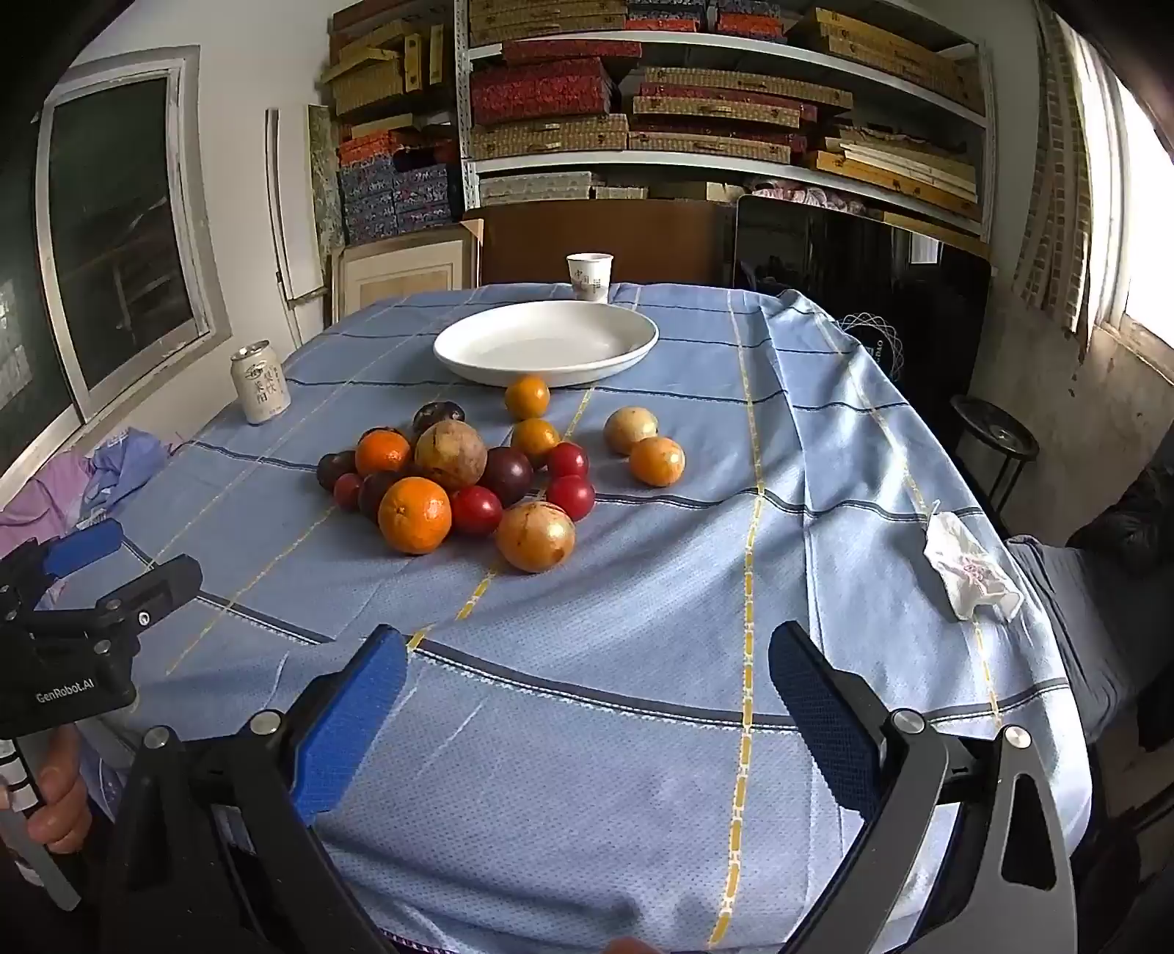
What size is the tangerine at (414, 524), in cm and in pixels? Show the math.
True span ≈ 4.7 cm
Edge pixels: (414, 476), (414, 554)
Span in pixels = 554 - 476 = 78 px
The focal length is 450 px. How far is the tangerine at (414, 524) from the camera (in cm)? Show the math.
Depth = focal length × true span / span in pixels = 450 × 4.7 / 78 = 27.1 cm
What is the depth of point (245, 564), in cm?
25.5
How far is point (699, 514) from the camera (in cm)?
29.2
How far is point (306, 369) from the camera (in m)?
0.544
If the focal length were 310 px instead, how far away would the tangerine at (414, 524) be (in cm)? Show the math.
Depth = focal length × true span / span in pixels = 310 × 4.7 / 78 = 18.7 cm
